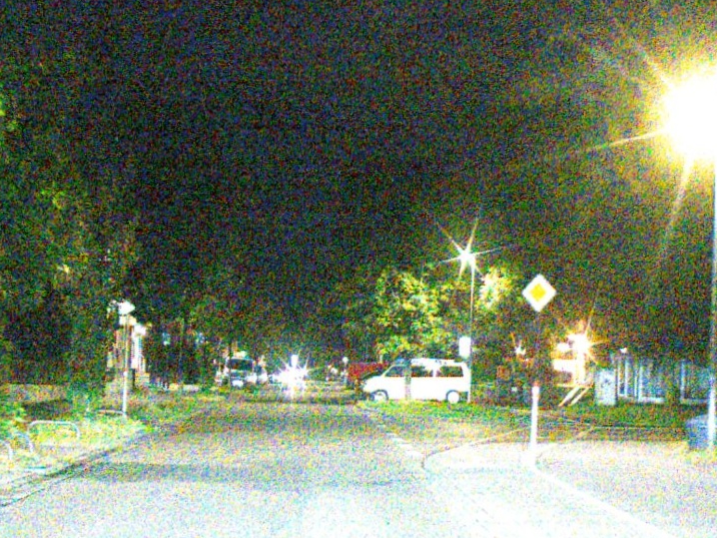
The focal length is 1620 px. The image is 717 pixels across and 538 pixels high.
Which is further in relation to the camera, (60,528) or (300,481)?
(300,481)

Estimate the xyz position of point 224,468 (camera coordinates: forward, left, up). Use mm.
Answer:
(24975, 2072, -2952)

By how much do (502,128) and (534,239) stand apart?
9.29 meters

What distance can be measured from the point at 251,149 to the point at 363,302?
23601 mm

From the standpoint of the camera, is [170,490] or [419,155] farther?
[419,155]

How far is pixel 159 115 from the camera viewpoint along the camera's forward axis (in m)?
48.3

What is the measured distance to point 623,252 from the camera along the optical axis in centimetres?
5051

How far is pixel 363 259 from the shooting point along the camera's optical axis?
230 feet

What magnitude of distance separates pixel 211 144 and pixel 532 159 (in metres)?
23.7

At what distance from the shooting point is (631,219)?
50316mm

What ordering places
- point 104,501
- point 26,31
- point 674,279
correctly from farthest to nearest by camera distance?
1. point 674,279
2. point 26,31
3. point 104,501

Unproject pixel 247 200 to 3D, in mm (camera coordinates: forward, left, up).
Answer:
(48040, 3272, 1905)

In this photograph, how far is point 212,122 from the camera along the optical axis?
4806 cm

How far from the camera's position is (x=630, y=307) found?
53.5 meters

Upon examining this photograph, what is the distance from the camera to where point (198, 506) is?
18.2 metres

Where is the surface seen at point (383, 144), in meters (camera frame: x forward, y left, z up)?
(72.07, -1.09, 5.24)

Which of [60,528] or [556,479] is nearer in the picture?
[60,528]

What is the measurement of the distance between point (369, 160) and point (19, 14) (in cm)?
4811

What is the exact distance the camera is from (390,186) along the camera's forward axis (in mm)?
69061

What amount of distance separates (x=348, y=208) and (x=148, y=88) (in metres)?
24.1

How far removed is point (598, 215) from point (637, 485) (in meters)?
35.1

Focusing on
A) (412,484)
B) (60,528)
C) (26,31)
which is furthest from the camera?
(26,31)

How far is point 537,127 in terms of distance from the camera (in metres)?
66.5
